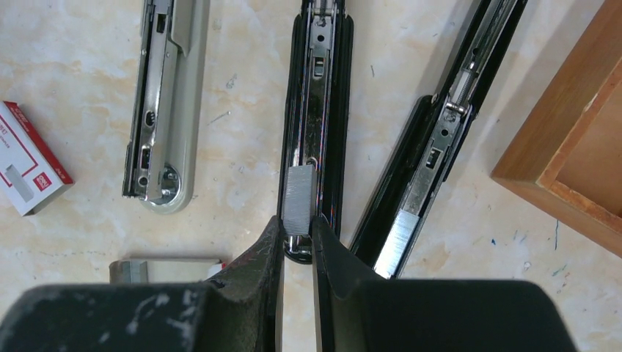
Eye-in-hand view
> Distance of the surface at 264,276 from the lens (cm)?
about 7.9 cm
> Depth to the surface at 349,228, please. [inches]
about 8.1 in
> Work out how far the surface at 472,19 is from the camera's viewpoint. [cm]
about 17.6 cm
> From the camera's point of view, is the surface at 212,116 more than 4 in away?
yes
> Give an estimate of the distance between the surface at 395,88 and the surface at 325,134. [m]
about 0.061 m
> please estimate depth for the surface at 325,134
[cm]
about 17.5 cm
